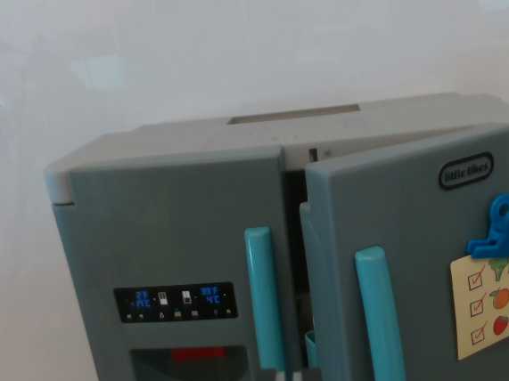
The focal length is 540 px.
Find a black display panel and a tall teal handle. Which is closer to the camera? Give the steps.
Black display panel: at (176, 303), depth ~ 42.0 cm
Tall teal handle: at (383, 342), depth ~ 33.5 cm
Comparison: 33.5 < 42.0
Closer to the camera: tall teal handle
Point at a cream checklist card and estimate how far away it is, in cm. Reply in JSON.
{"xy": [497, 294], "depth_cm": 39.6}
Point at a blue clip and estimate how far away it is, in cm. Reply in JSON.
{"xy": [503, 222], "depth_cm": 38.1}
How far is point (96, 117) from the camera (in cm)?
64.5
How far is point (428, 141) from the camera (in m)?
0.372
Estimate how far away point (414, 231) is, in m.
0.355
